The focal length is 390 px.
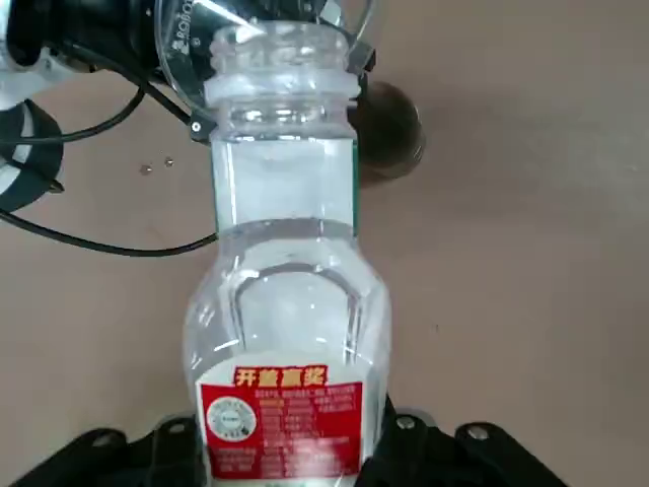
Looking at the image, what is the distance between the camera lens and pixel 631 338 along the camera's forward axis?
18.09 inches

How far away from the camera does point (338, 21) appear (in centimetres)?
19.6

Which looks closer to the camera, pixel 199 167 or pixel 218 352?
pixel 218 352

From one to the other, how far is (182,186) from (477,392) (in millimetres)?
526

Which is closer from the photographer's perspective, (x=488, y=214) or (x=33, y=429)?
(x=488, y=214)

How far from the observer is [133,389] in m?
0.69

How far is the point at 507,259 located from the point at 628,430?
24.7 cm

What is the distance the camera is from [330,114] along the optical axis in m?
0.10

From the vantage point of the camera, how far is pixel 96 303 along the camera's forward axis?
2.276 ft

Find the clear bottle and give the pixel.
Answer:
(289, 285)

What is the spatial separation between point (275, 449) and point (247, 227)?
0.06 m

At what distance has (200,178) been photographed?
610 millimetres

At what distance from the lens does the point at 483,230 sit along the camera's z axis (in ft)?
1.63

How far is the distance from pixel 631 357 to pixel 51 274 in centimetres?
91.1

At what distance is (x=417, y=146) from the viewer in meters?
0.46

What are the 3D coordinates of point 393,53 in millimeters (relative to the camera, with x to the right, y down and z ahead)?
(89, -250, 508)

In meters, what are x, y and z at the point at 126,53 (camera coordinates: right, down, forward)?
(-0.114, -0.110, 0.223)

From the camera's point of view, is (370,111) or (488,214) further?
(488,214)
